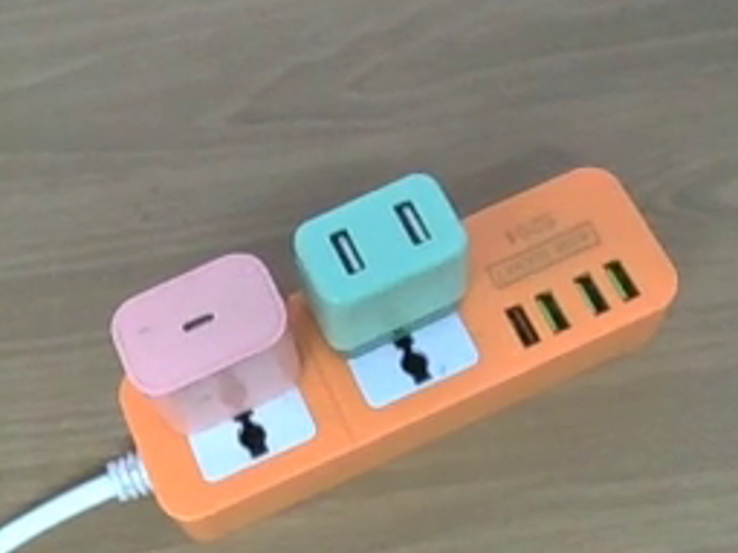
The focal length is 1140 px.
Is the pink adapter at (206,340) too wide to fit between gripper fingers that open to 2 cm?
Yes.
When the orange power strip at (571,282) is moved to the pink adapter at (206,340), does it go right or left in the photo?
Left.
